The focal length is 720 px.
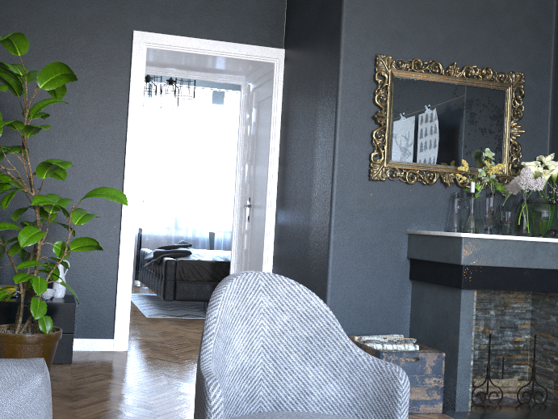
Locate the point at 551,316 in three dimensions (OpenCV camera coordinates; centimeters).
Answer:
(167, 66, 451)

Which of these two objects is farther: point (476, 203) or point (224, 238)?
point (224, 238)

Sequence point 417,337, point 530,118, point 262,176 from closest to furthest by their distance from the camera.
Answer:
point 417,337 < point 530,118 < point 262,176

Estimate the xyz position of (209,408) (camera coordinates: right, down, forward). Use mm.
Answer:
(-166, 474, 1709)

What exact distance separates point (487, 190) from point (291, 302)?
9.25 ft

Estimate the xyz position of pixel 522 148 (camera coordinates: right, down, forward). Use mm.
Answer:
(1576, -395, 4733)

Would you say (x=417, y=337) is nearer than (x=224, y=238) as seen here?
Yes

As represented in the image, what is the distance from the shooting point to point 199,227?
9.83 meters

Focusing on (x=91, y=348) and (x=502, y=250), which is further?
(x=91, y=348)

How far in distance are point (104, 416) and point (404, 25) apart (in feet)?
9.44

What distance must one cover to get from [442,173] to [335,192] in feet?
2.31

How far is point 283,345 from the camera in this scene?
7.08ft

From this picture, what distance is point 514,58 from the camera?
4.72 metres

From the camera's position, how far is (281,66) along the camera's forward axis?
17.7 feet

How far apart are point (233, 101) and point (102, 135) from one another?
5083 millimetres

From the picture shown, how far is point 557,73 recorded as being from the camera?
15.6 ft

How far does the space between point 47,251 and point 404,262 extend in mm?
2421

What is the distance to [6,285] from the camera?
4.59 metres

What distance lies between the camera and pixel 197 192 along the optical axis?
387 inches

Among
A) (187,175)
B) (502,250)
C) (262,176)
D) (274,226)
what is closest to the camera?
(502,250)

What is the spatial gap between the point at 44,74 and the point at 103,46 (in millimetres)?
1300

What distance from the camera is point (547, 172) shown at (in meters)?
4.53

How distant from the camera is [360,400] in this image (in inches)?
83.5
